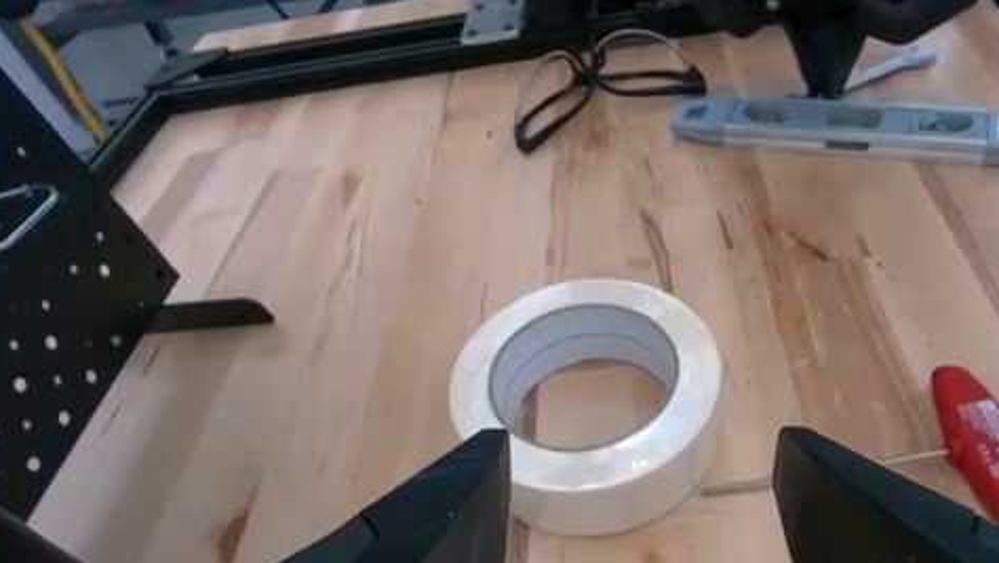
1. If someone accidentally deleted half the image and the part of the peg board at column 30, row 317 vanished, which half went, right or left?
left
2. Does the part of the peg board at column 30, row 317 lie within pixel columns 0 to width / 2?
yes
